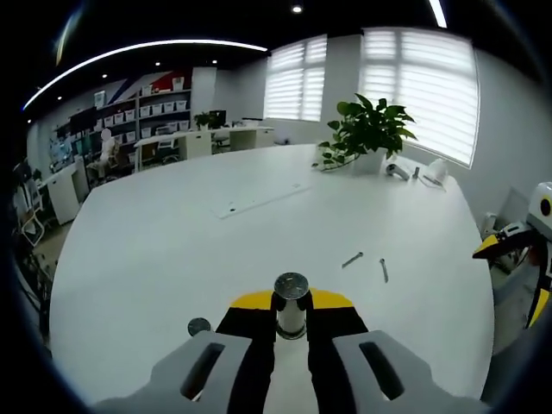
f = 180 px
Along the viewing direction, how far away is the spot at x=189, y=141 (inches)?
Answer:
90 inches
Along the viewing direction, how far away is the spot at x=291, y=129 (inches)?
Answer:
133 inches
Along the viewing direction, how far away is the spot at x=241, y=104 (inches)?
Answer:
174 inches
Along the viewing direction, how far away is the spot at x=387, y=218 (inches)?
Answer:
16 inches
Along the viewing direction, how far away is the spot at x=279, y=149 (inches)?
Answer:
42 inches
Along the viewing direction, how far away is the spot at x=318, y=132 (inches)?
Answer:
115 inches
